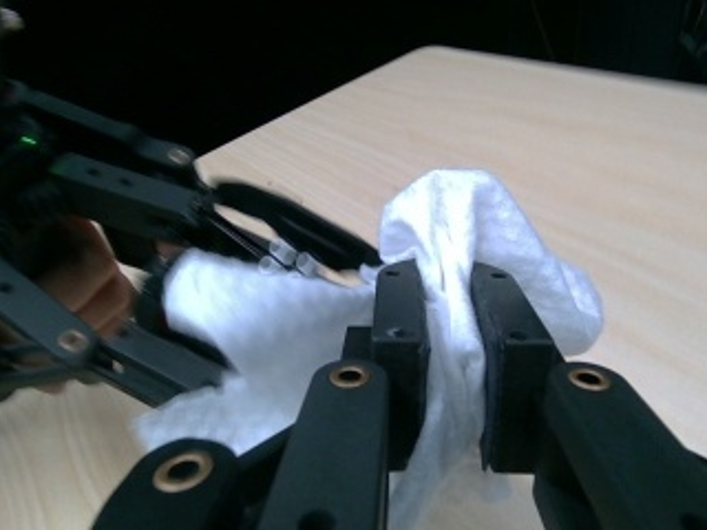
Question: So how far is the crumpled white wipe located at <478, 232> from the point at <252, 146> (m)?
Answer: Somewhere around 0.429 m.

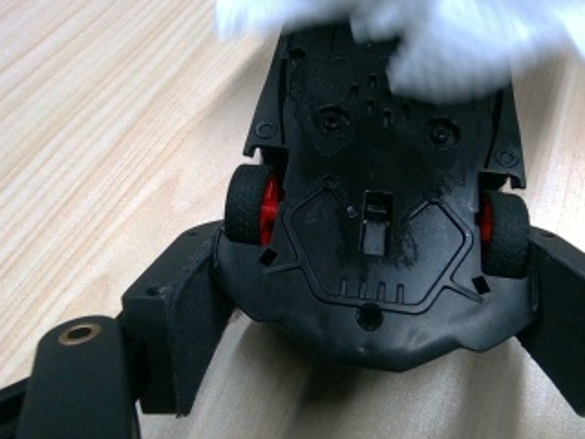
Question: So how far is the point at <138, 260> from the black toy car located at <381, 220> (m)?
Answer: Somewhere around 0.085 m.

